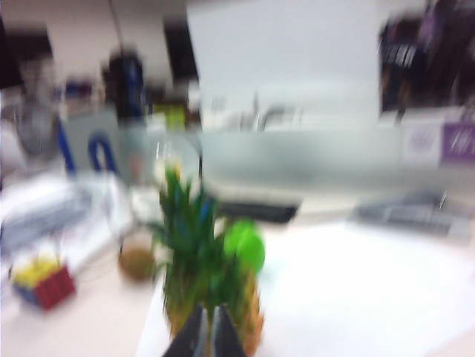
- From the wrist camera, does the pineapple @ column 204, row 285 show up left or right of the gripper?
- Left.
- how far forward along the gripper's axis is the pineapple @ column 204, row 285 relative to the finger tips
- 5.8 inches.
